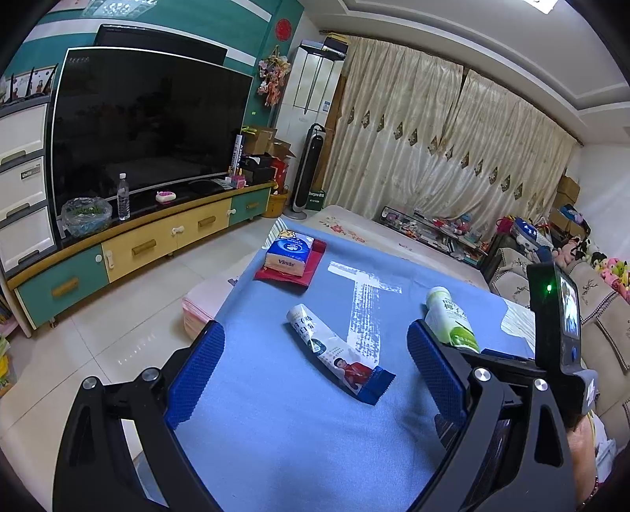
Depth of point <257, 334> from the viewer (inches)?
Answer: 8.8 inches.
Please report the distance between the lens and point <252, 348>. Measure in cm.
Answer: 20.7 centimeters.
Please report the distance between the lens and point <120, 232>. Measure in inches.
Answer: 34.7 inches.
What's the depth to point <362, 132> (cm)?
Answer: 242.1 centimeters.
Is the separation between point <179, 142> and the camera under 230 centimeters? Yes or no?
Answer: Yes.
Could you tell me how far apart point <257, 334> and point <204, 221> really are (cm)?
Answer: 141.0 centimeters.
